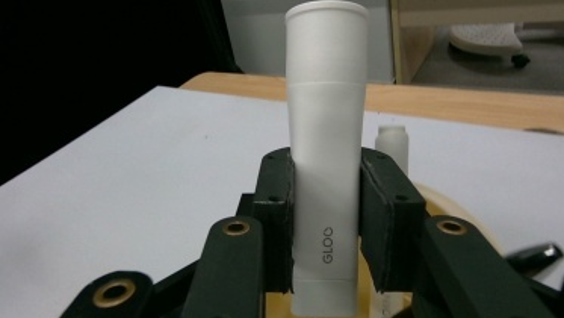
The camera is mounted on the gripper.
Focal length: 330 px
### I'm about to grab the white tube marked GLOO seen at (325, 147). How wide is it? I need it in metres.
0.018 m

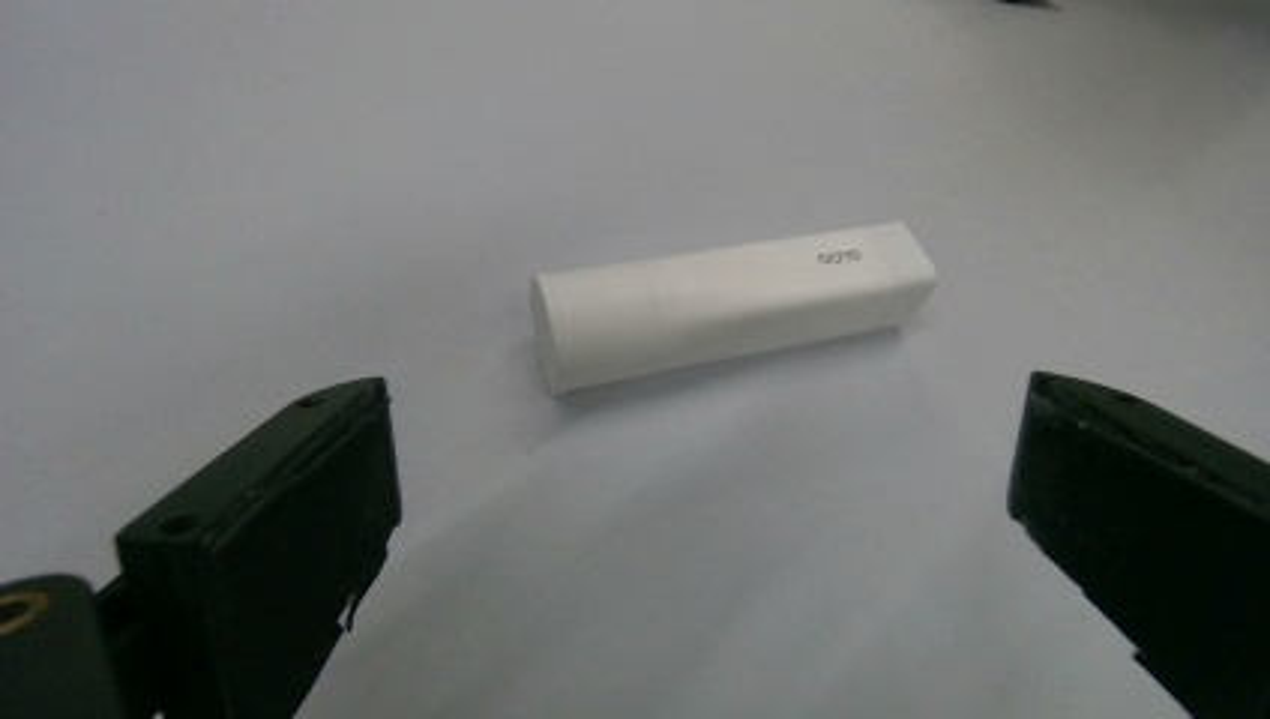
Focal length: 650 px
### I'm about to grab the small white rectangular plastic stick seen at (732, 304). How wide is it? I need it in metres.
0.024 m

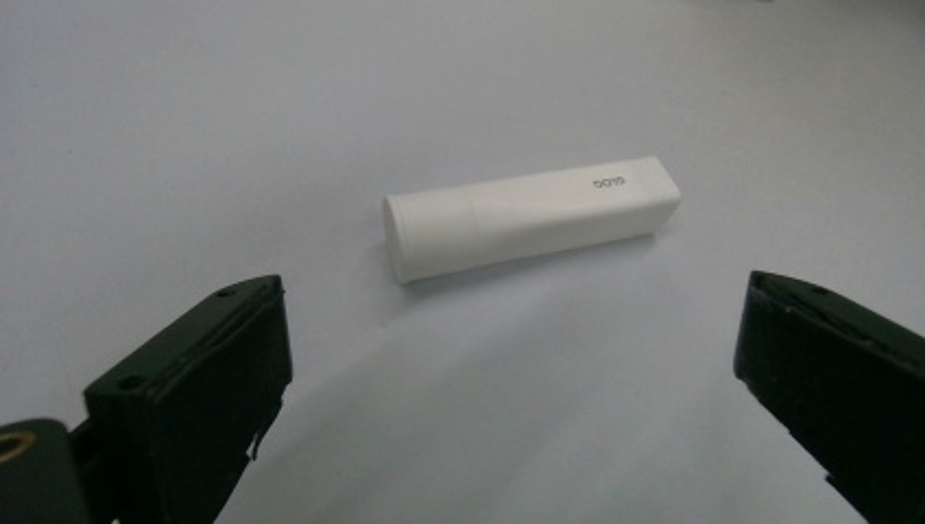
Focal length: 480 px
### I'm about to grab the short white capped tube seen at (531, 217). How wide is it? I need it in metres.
0.024 m

